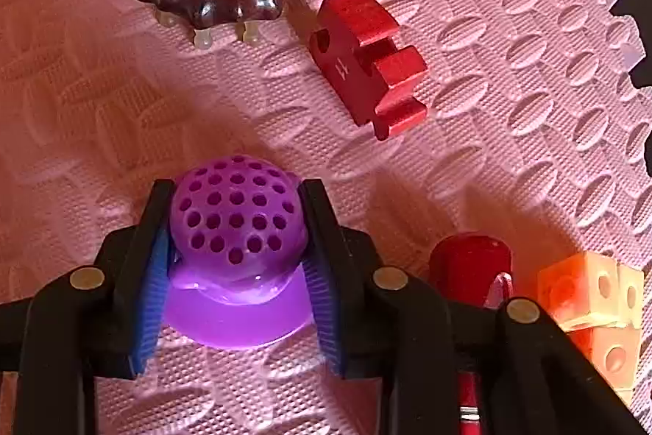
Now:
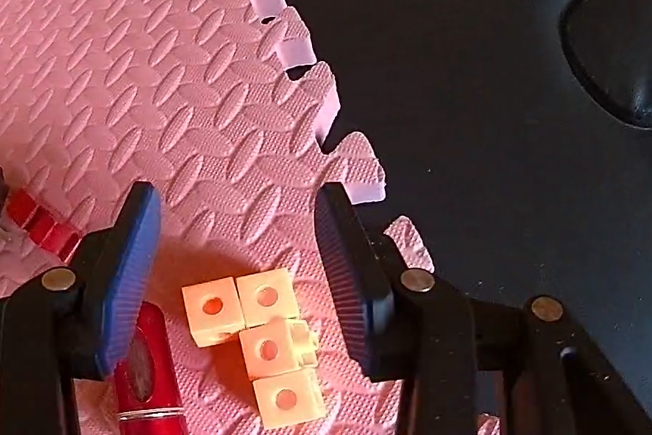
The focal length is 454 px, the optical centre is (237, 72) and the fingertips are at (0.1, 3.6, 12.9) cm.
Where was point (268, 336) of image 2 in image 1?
[619, 343]
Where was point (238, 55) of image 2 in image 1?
[589, 25]
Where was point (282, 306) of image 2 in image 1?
[635, 313]
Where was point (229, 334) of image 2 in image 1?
[599, 324]
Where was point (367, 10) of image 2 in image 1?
out of view
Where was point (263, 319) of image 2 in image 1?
[624, 322]
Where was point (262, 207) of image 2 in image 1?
[599, 195]
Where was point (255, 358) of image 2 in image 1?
[602, 366]
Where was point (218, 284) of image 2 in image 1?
[609, 263]
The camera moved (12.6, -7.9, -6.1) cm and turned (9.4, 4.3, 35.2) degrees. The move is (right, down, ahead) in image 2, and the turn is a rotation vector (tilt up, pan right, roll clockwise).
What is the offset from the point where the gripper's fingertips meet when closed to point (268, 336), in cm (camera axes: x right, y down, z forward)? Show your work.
Same point in image 1: (619, 343)
Lens distortion: too large to triangulate
Estimated depth ≈ 14.1 cm
Right of the camera ≈ 1.1 cm
Down from the camera ≈ 9.3 cm
Offset = (right, down, depth) − fingertips = (1.1, 9.3, 14.1) − (0.1, 3.6, 12.9) = (1.0, 5.7, 1.2) cm
Between the fingers? no
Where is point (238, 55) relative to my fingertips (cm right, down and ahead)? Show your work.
Same point in image 1: (589, 25)
Lens distortion: too large to triangulate
Estimated depth ≈ 25.8 cm
Right of the camera = (x − centre x) × depth / focal length = (238 − 237) × 25.8 / 454 = 0.1 cm
Down from the camera = (y − centre y) × depth / focal length = (55 − 72) × 25.8 / 454 = -1.0 cm
Offset = (right, down, depth) − fingertips = (0.1, -1.0, 25.8) − (0.1, 3.6, 12.9) = (0.0, -4.6, 12.9) cm
Between the fingers? no
